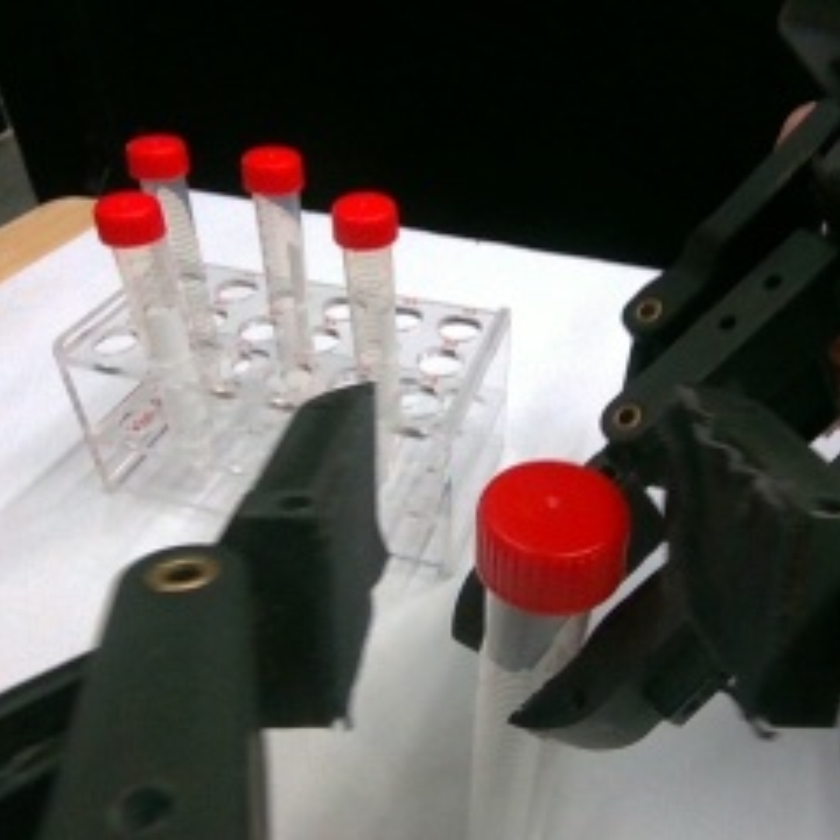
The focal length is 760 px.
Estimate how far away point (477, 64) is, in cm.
92.9
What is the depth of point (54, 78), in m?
1.262
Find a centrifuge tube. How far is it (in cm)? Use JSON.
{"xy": [127, 211], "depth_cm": 24.0}
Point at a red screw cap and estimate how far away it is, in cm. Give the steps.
Pixel: (551, 512)
Edge pixels: (553, 463), (553, 614)
Size in the image = 614 − 463 = 151 px
Real size ≈ 2.1 cm
Distance from the camera = focal length × real size ÷ size in the image = 760 × 2.1 ÷ 151 = 10.6 cm
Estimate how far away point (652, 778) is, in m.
0.229
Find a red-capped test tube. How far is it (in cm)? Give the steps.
Pixel: (271, 166)
Edge pixels: (271, 144), (281, 389)
Size in the image = √((281 − 271)² + (389 − 144)²) = 245 px
Real size ≈ 9.0 cm
Distance from the camera = focal length × real size ÷ size in the image = 760 × 9.0 ÷ 245 = 27.9 cm
